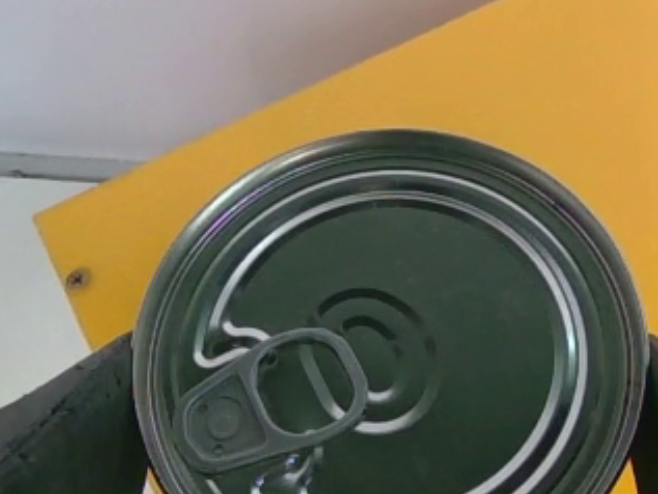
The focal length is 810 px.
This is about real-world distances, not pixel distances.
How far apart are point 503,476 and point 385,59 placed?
0.748ft

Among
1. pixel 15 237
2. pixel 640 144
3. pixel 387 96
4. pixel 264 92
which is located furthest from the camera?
pixel 15 237

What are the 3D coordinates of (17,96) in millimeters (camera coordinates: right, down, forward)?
(-265, -129, 717)

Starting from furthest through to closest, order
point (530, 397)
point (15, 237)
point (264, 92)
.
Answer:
1. point (15, 237)
2. point (264, 92)
3. point (530, 397)

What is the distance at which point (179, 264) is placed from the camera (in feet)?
0.457

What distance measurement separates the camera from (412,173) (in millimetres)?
138

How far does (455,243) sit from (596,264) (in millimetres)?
24

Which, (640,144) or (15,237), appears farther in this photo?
(15,237)

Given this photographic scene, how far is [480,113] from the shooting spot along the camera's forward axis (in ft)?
0.996

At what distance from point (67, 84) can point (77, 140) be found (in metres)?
0.078

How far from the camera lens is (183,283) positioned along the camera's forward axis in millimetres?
140

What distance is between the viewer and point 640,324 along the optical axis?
4.92 inches

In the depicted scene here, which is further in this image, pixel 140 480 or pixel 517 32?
pixel 517 32

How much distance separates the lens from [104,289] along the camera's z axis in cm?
28.3

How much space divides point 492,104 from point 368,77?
50mm

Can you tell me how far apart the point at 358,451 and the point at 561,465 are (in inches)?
1.27

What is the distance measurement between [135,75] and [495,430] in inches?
23.19

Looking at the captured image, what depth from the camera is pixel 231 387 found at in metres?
0.136

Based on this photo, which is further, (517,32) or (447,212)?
(517,32)

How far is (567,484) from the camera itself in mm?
121

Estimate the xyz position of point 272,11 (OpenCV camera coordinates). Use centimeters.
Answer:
(-3.9, -16.6, 57.8)

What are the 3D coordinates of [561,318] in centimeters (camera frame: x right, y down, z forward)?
(3.8, 1.2, 12.9)

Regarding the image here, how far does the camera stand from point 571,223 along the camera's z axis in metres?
0.131
